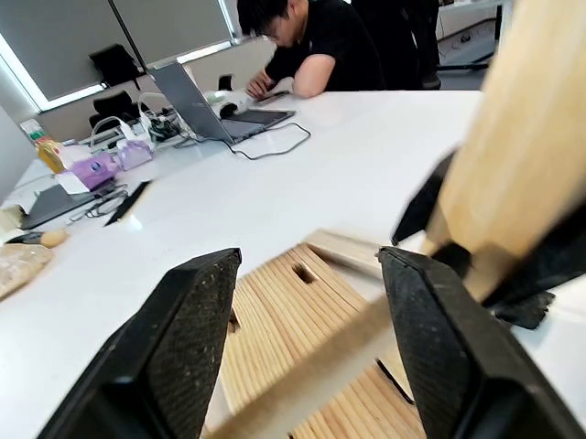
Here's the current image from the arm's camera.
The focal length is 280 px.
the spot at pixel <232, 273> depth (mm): 96
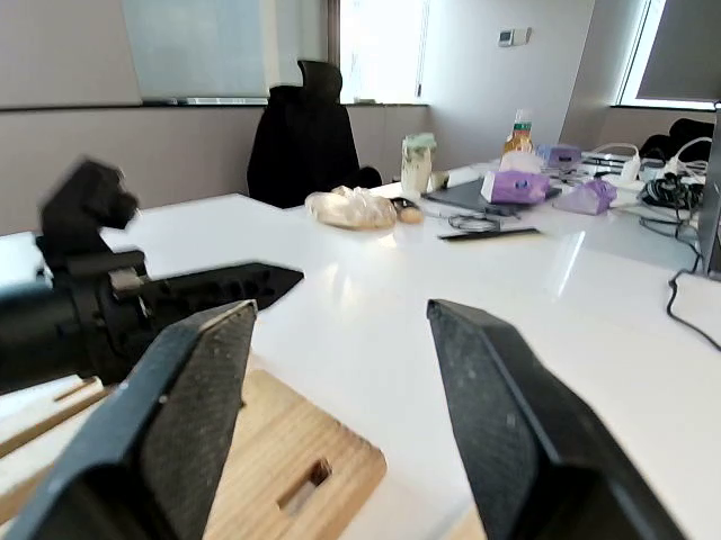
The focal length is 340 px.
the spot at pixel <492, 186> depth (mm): 795
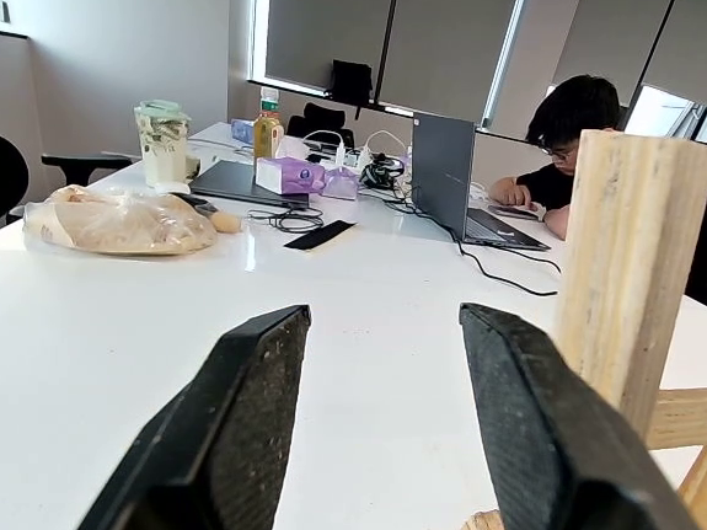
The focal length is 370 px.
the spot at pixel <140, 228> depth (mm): 484
